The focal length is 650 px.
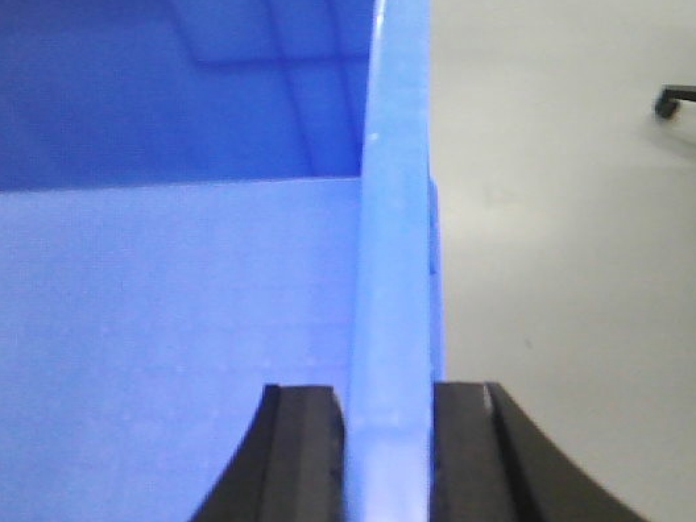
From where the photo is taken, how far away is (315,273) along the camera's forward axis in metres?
0.325

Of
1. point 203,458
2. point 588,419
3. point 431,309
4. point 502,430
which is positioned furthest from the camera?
point 588,419

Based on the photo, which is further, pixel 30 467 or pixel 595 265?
pixel 595 265

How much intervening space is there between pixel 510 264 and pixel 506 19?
70.9 cm

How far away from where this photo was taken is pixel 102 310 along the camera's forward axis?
332 mm

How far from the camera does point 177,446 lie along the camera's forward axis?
29.1cm

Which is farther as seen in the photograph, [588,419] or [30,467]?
[588,419]

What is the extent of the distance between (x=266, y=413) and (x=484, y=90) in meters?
1.436

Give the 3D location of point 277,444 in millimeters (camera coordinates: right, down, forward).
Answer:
(-10, 27, 96)

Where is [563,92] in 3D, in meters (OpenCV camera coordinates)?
(0.475, -0.371, 1.418)

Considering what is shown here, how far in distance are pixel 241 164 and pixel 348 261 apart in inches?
3.33

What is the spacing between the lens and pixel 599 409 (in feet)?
3.452

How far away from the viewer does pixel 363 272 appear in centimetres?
16.0

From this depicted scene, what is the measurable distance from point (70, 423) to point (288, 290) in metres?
0.114

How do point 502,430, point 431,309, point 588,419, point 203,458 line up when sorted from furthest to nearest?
point 588,419
point 203,458
point 431,309
point 502,430

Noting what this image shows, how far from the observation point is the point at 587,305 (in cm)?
113.1

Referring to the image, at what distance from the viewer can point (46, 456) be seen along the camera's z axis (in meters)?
0.298

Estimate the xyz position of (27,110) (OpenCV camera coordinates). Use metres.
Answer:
(-0.158, -0.075, 0.330)

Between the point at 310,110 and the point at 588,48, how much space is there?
137.2 centimetres

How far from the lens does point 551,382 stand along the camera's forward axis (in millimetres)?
1079

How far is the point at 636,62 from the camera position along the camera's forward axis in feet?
4.754
